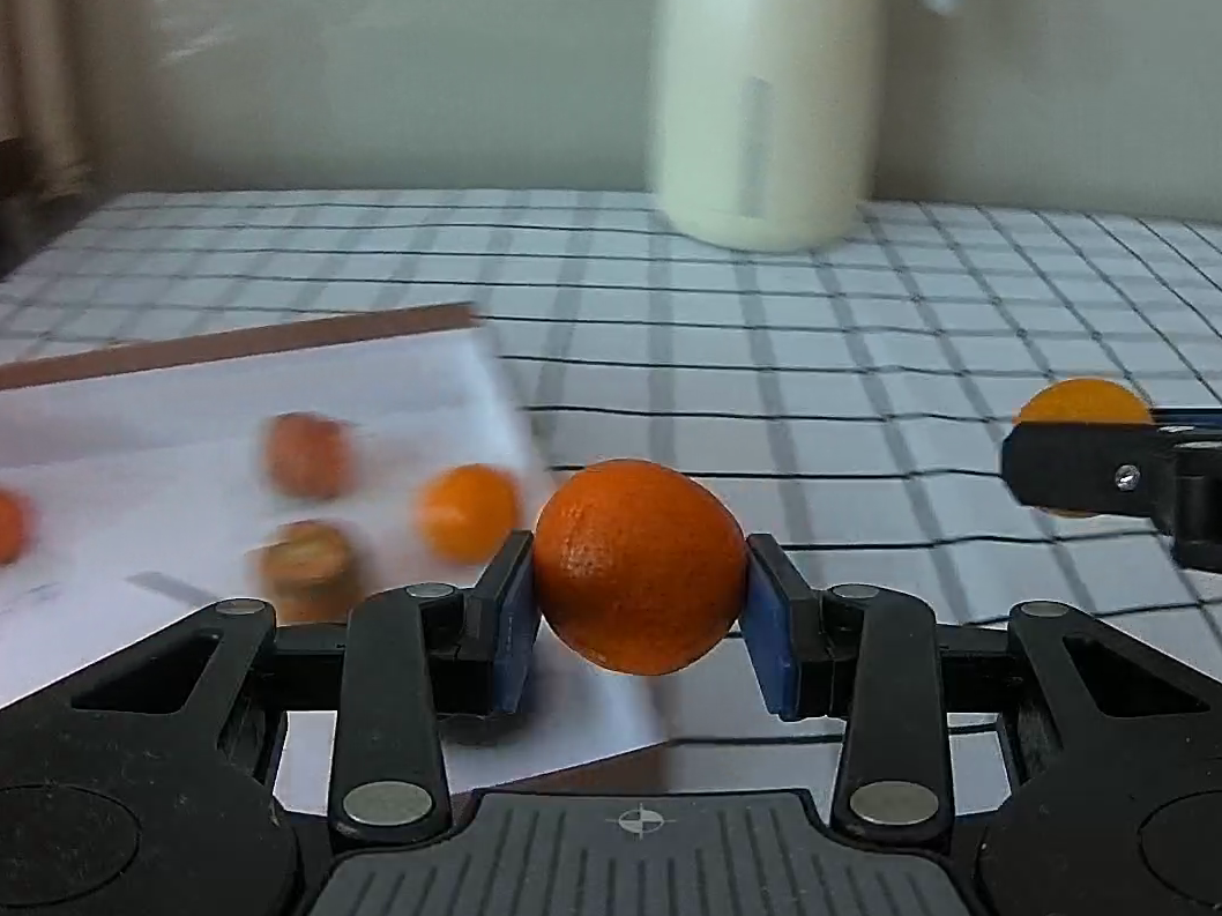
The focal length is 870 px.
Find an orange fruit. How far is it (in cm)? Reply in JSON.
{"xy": [639, 557], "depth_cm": 12.6}
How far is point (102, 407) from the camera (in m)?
0.293
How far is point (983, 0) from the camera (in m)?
0.563
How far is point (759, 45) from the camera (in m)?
0.451
